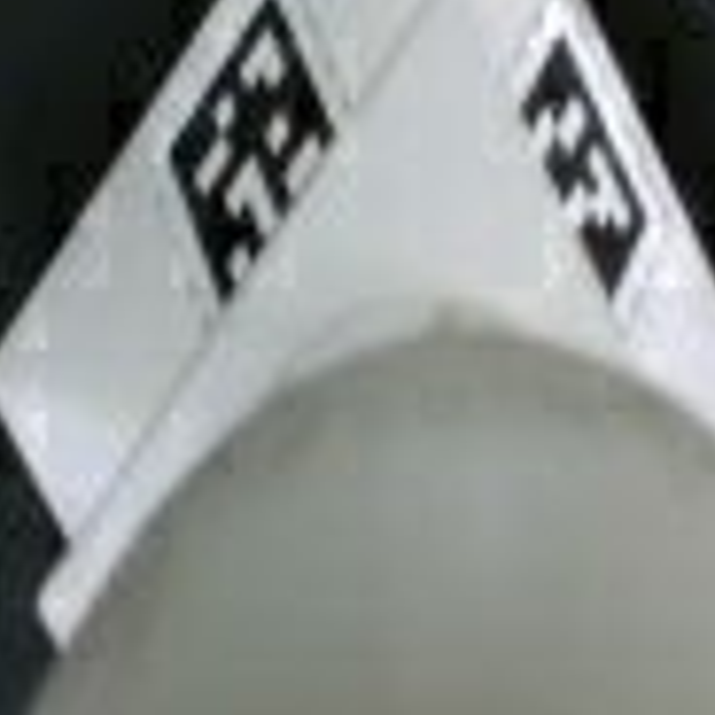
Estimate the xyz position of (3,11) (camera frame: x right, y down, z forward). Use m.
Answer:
(-0.053, -0.029, 0.184)

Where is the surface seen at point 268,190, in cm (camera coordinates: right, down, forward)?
(-1.2, -1.3, 17.1)

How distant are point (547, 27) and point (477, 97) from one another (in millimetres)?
48

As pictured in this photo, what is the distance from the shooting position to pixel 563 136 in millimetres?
166

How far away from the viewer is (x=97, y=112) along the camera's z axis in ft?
0.61

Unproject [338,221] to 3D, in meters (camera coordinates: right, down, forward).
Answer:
(-0.002, -0.008, 0.122)

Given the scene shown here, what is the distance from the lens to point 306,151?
169mm

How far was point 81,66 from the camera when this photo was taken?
18.5cm

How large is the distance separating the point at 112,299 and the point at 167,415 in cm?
5.5

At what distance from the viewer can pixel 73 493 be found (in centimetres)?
17.9

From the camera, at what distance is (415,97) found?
0.12 metres

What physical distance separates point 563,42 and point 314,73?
3.4 cm

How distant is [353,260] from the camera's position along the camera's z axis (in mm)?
122

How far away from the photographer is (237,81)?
0.17 metres

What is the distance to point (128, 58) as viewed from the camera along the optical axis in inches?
7.25
